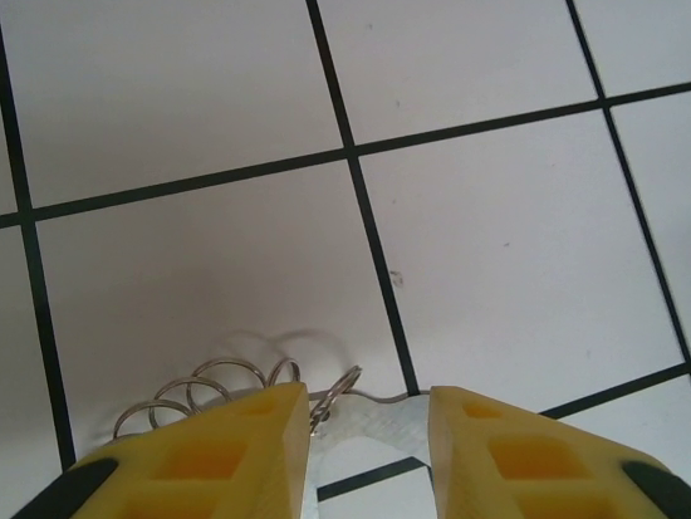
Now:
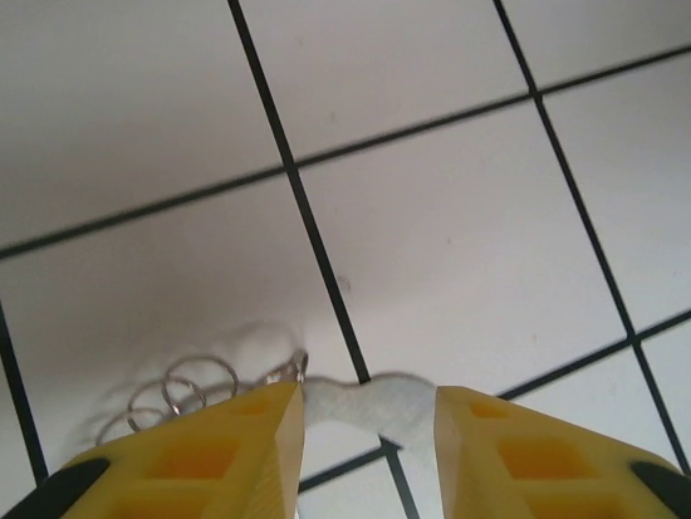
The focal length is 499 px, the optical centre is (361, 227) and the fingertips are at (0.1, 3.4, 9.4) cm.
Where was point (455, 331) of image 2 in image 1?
[508, 343]
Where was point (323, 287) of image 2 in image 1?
[376, 283]
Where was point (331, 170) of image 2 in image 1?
[392, 159]
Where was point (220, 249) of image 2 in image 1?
[271, 232]
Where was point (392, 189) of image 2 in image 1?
[453, 185]
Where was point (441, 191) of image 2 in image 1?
[503, 193]
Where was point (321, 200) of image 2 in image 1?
[379, 190]
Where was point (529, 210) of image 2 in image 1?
[591, 221]
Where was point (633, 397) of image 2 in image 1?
[687, 425]
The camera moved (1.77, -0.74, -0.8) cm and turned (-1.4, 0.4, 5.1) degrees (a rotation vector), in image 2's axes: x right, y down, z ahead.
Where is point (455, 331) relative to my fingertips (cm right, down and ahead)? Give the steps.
Match in image 1: (508, 343)
Lens distortion: small
Without the rotation = (508, 343) rotated by (1.4, -0.4, -5.1) degrees = (513, 317)
Disparity in x = 513 − 455 = 58 px
Pixels from centre = 513 − 361 = 152 px
Depth = (focal length × move right − pixels from centre × move ahead) ÷ disparity = (499 × 1.77 − 152 × (-0.8)) ÷ 58 = (883.23 − (-121.6)) ÷ 58 = 1004.83 ÷ 58 = 17.3 cm
Right of the camera = (x − centre x) × depth ÷ focal length = (455 − 361) × 17.3 ÷ 499 = 3.3 cm
Down from the camera = (y − centre y) × depth ÷ focal length = (331 − 227) × 17.3 ÷ 499 = 3.6 cm
From the fingertips = (right, down, depth) − fingertips = (3.3, 3.6, 17.3) − (0.1, 3.4, 9.4) = (3.2, 0.2, 7.9) cm
Would the fingertips close on that exact spot? no
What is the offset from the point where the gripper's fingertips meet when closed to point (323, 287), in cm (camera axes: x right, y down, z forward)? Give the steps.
Match in image 1: (376, 283)
Lens distortion: small
Without the rotation = (376, 283) rotated by (1.4, -0.4, -5.1) degrees = (377, 269)
Disparity in x = 377 − 323 = 54 px
Pixels from centre = 377 − 361 = 16 px
Depth = (focal length × move right − pixels from centre × move ahead) ÷ disparity = (499 × 1.77 − 16 × (-0.8)) ÷ 54 = (883.23 − (-12.8)) ÷ 54 = 896.03 ÷ 54 = 16.6 cm
Right of the camera = (x − centre x) × depth ÷ focal length = (323 − 361) × 16.6 ÷ 499 = -1.3 cm
Down from the camera = (y − centre y) × depth ÷ focal length = (287 − 227) × 16.6 ÷ 499 = 2.0 cm
From the fingertips = (right, down, depth) − fingertips = (-1.3, 2.0, 16.6) − (0.1, 3.4, 9.4) = (-1.4, -1.4, 7.2) cm
Would the fingertips close on that exact spot? no
